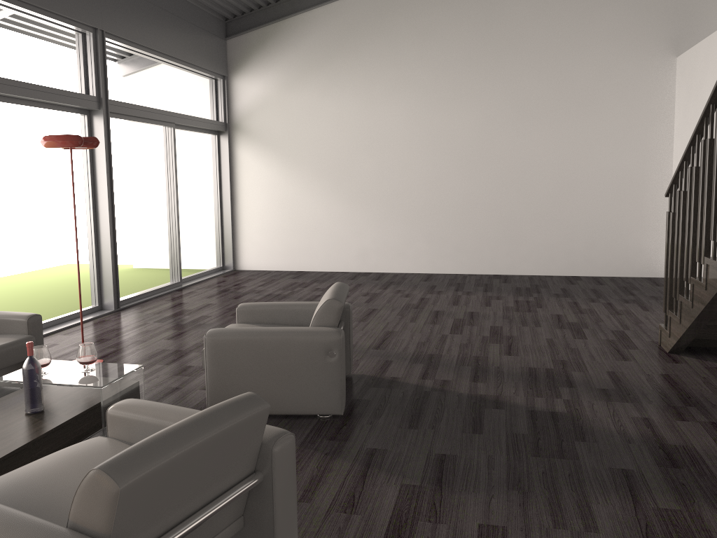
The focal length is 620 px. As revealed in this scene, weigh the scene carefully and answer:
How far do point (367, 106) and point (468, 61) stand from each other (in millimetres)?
1615

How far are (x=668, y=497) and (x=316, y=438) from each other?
68.9 inches

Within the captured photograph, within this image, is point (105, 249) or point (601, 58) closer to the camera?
point (105, 249)

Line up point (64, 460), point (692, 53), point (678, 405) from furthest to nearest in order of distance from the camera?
point (692, 53) > point (678, 405) > point (64, 460)

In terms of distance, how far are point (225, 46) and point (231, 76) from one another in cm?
45

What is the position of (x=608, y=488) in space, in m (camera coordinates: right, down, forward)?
(1.14, 1.11, 2.84)

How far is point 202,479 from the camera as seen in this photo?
187 cm

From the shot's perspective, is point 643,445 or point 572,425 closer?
point 643,445

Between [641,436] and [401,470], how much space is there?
139 centimetres

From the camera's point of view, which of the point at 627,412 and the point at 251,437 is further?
the point at 627,412

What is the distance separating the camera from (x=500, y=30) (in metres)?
8.83

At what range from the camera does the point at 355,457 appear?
126 inches

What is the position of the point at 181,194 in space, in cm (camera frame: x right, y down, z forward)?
(-291, -83, 1018)

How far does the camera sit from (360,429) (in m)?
3.56

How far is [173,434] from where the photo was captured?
1762 mm

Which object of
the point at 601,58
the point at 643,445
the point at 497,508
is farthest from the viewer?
the point at 601,58

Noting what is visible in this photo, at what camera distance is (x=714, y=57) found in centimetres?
690

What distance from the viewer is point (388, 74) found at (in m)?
9.24

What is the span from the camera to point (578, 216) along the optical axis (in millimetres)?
8856

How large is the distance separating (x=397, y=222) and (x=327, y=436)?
244 inches

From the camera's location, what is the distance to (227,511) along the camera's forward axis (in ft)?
6.84

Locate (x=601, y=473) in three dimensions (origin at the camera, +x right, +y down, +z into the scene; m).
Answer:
(1.17, 1.10, 2.99)

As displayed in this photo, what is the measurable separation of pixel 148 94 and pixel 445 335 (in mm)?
6981
